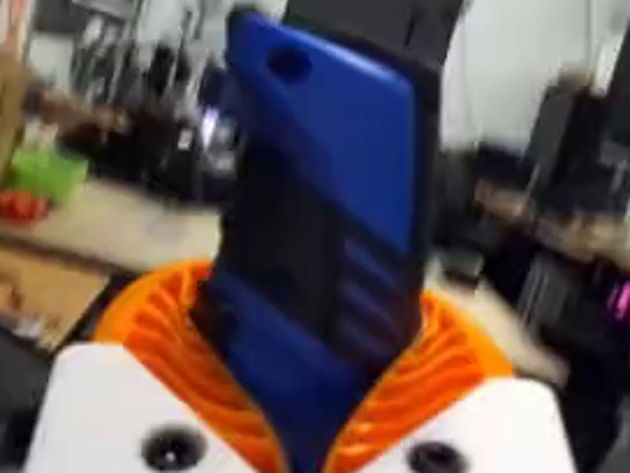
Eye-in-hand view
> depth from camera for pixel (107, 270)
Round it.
2.2 m
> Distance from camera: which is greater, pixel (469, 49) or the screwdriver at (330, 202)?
pixel (469, 49)
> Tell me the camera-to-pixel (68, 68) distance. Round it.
5.6 m
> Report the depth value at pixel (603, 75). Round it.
7.0 m
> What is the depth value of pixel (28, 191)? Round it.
2.5 m
